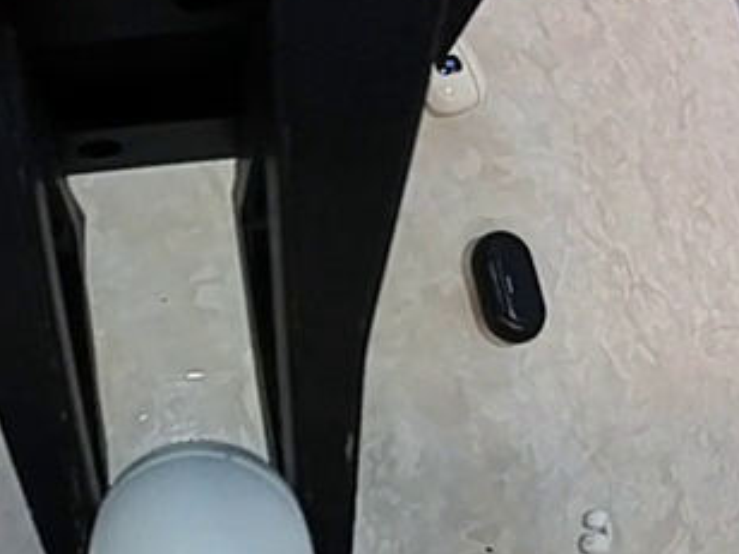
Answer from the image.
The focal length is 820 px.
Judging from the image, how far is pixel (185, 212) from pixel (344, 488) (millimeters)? 348 mm
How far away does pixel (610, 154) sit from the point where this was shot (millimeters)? 561 mm
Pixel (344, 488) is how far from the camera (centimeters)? 9.5 cm
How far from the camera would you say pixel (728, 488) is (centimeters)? 53.3 cm
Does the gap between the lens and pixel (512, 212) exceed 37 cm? yes
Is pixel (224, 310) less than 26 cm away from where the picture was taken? no
